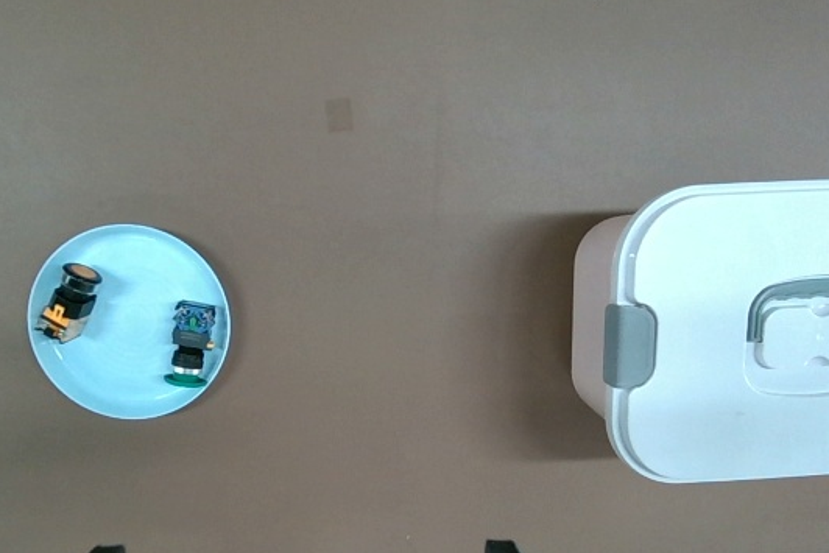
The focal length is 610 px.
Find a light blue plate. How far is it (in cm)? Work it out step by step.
Location: (112, 369)
Endpoints: (28, 321), (229, 321)
Size in the image = 229 − 28 = 201 px
Actual size ≈ 18.5 cm
Distance = focal length × actual size / size in the image = 610 × 18.5 / 201 = 56.1 cm
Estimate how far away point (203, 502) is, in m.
0.615
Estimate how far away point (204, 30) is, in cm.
54.3
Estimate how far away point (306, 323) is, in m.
0.593
